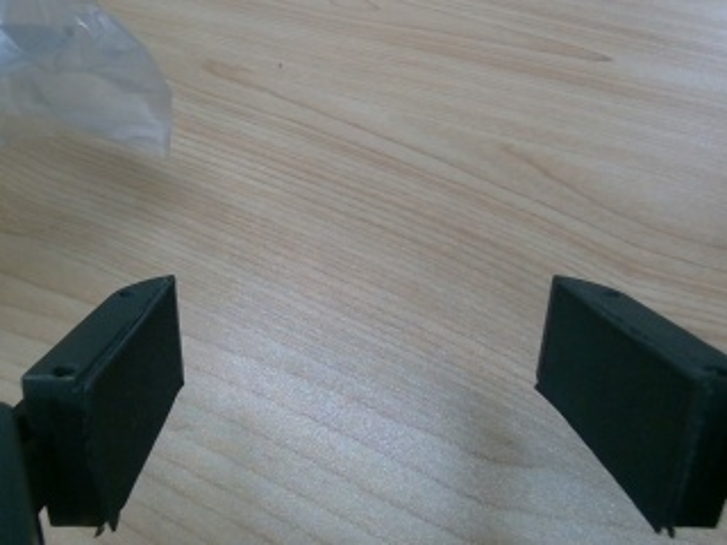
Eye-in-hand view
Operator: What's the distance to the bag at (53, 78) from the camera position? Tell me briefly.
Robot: Looking through the camera, the bag at (53, 78) is about 4.2 inches away.
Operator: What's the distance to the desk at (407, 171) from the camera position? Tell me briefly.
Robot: Looking through the camera, the desk at (407, 171) is about 6.5 inches away.
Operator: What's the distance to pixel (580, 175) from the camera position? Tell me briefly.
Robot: Looking through the camera, pixel (580, 175) is about 6.5 inches away.
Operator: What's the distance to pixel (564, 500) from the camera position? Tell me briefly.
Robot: Looking through the camera, pixel (564, 500) is about 4.7 inches away.
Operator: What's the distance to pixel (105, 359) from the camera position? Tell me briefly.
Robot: Looking through the camera, pixel (105, 359) is about 2.5 inches away.
